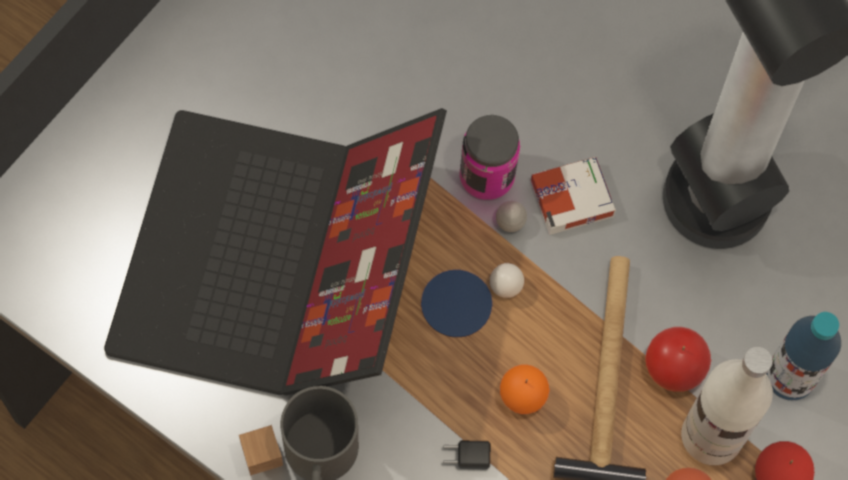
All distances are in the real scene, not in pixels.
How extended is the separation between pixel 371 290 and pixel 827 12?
2.112 feet

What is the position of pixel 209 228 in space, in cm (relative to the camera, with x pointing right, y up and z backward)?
(-27.2, 1.5, -240.2)

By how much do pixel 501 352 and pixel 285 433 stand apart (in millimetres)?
291

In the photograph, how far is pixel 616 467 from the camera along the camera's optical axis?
228.7 cm

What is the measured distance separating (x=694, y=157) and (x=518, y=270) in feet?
0.848

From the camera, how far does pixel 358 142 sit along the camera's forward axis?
2426mm

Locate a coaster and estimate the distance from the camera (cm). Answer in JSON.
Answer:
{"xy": [456, 303], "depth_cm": 238.1}

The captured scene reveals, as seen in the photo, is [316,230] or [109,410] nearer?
[316,230]

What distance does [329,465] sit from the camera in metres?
2.228

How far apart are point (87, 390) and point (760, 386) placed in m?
1.372

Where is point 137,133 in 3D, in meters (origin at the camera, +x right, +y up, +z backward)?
(-0.372, 0.138, -2.461)

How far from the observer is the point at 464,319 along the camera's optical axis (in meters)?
2.373

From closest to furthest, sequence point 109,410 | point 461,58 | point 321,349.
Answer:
point 321,349
point 461,58
point 109,410

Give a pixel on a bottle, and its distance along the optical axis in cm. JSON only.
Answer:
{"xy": [805, 356], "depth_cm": 221.3}

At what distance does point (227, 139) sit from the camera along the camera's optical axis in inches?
96.38

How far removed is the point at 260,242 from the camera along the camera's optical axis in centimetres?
239.6

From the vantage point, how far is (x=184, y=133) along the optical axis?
245.0cm

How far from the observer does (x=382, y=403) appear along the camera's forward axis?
7.663ft

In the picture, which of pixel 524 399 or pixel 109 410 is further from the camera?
pixel 109 410
